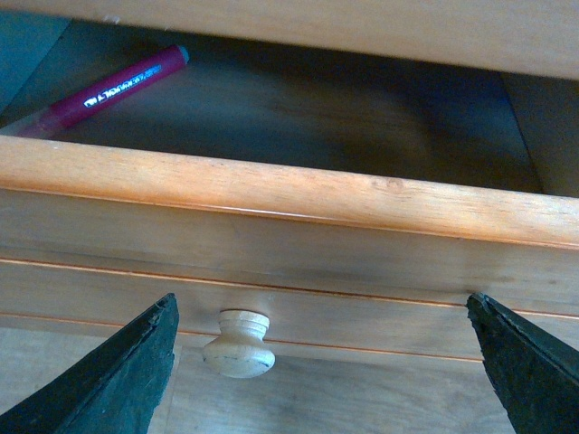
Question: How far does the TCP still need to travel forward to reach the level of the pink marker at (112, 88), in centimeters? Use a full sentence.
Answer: The fingertips would draw even with the pink marker at (112, 88) after a forward move of 15.7 cm.

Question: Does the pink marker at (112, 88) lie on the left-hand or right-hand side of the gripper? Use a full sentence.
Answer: The pink marker at (112, 88) lies to the gripper's left.

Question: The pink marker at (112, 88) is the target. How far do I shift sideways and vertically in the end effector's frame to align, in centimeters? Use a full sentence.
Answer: Aligning the claw with the pink marker at (112, 88) in the gripper's frame takes 11.8 cm to the left and 3.0 cm up.

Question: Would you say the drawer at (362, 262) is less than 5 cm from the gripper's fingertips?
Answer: yes

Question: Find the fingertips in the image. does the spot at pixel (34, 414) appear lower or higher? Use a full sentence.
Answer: The spot at pixel (34, 414) is lower in the image.

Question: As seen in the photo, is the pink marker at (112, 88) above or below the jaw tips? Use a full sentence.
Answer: The pink marker at (112, 88) appears above the jaw tips in the photo.

